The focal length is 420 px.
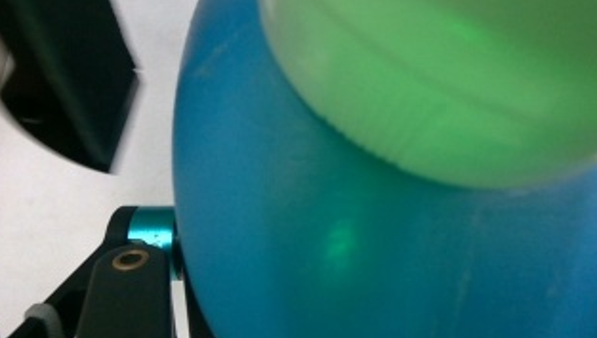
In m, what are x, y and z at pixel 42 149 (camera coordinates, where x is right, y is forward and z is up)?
(-0.176, 0.279, 0.013)

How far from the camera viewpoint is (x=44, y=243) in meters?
0.25

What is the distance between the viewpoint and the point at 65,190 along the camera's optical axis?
0.881 feet

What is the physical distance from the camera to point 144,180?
0.898 feet

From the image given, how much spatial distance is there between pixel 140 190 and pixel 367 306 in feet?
0.83

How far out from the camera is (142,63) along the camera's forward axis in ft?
1.02

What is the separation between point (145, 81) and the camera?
30.4 cm

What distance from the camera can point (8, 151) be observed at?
27.7 cm

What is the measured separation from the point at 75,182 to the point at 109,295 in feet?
0.82

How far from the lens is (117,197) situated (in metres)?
0.27

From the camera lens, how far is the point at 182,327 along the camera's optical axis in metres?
0.24

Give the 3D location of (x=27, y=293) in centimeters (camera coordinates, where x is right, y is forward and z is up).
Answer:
(-16.1, 24.2, -7.4)

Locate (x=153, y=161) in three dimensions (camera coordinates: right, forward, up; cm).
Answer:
(-9.9, 28.0, 0.5)

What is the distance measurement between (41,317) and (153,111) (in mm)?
256

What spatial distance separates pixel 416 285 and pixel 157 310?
31mm

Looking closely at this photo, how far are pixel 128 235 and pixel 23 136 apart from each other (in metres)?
0.27

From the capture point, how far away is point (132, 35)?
321 millimetres
